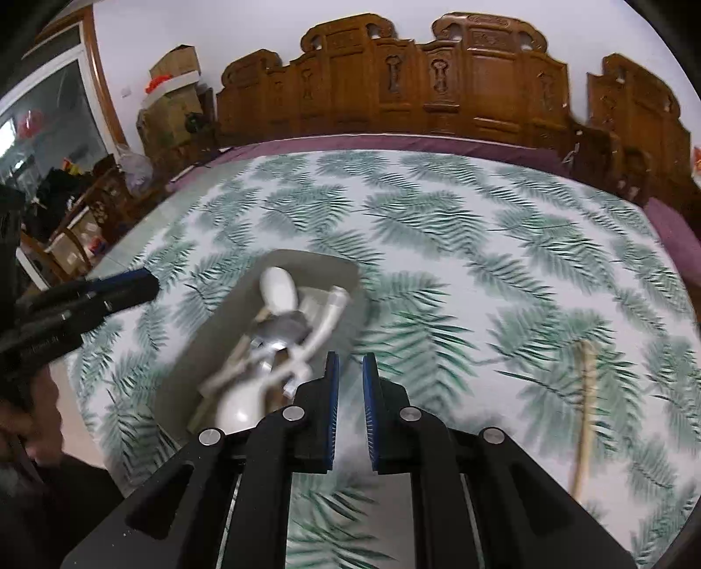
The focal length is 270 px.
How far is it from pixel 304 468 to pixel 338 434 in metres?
0.14

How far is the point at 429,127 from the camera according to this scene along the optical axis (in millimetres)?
1004

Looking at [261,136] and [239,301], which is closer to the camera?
[239,301]

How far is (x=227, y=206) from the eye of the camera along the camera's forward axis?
52.4cm

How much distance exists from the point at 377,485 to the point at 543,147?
1.28m

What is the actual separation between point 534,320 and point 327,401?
0.24m

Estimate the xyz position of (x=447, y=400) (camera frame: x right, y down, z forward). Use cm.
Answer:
(7.9, 8.5, 19.5)

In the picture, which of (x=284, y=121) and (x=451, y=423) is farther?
(x=284, y=121)

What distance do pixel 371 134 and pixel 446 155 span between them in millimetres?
739

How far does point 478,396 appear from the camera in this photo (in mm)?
191

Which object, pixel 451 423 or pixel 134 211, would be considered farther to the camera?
pixel 134 211

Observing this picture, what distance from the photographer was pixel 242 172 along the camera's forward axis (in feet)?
2.26

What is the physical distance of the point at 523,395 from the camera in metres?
0.18

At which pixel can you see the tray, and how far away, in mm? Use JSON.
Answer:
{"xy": [219, 324], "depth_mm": 238}

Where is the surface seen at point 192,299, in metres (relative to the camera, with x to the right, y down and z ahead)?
(-0.220, 0.005, 0.333)

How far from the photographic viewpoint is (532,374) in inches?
7.49

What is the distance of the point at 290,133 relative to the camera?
1332 mm

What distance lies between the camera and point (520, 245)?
0.30 meters
